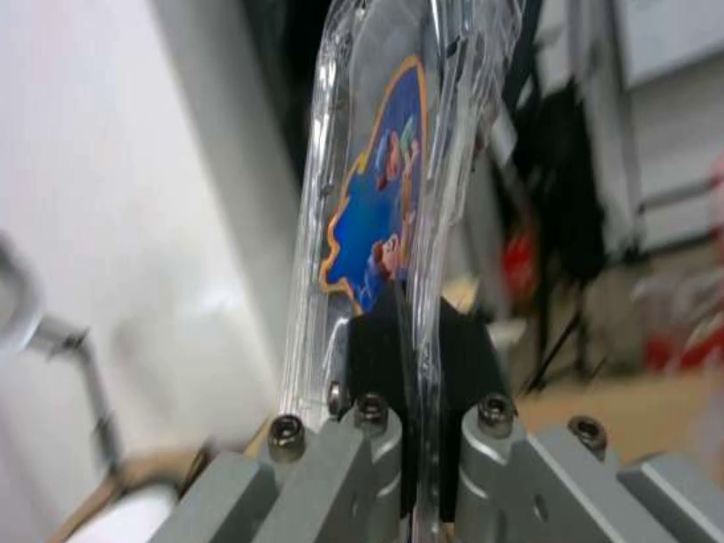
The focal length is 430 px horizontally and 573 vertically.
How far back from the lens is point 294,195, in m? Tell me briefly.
0.905 m.
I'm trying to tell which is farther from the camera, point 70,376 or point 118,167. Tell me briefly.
Point 70,376 sits farther back.
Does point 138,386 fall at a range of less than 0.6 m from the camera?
nope
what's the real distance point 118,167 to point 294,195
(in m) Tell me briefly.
Roughly 0.320 m in a straight line.
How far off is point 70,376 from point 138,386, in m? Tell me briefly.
About 0.184 m apart.
